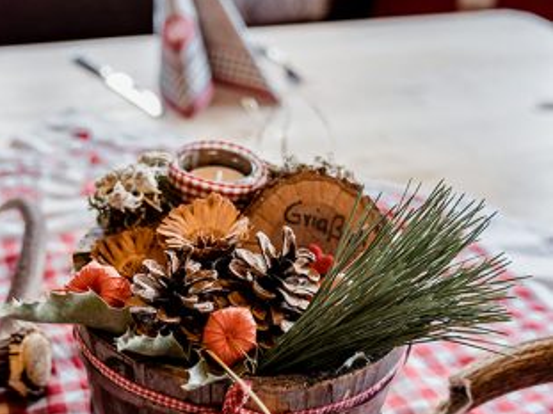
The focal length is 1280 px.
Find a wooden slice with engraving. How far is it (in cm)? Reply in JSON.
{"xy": [308, 208], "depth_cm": 81.3}
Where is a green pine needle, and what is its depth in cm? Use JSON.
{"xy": [399, 286], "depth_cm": 71.8}
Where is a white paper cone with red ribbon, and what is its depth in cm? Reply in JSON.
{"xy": [196, 22], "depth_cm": 128.9}
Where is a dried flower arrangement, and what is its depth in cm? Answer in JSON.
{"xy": [258, 317], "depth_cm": 72.6}
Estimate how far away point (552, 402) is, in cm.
89.1
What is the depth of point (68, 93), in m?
1.349
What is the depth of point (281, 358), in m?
0.718
